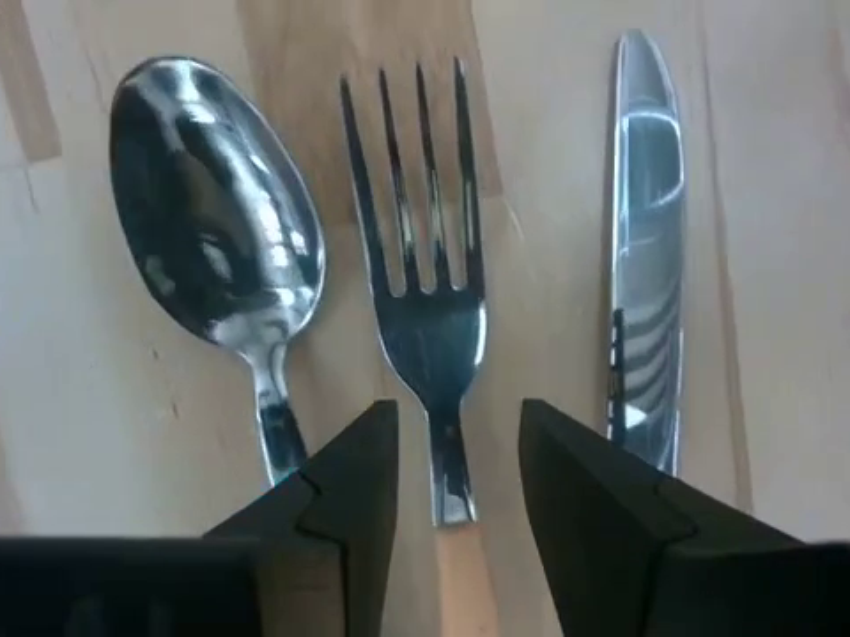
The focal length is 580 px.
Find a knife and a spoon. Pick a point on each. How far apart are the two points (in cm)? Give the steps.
Knife: pixel (647, 266), depth ≈ 11.9 cm
Spoon: pixel (218, 250), depth ≈ 10.9 cm
Gap in the image plane ≈ 8.5 cm
Depth gap = 11.9 − 10.9 = 1.0 cm
Total distance = √(gap in the image plane² + depth gap²) = √(8.5² + 1.0²) = 8.6 cm
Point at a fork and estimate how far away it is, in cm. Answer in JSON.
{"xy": [434, 333], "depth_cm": 12.1}
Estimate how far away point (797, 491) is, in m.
0.13
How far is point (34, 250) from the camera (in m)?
0.12
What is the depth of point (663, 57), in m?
0.11
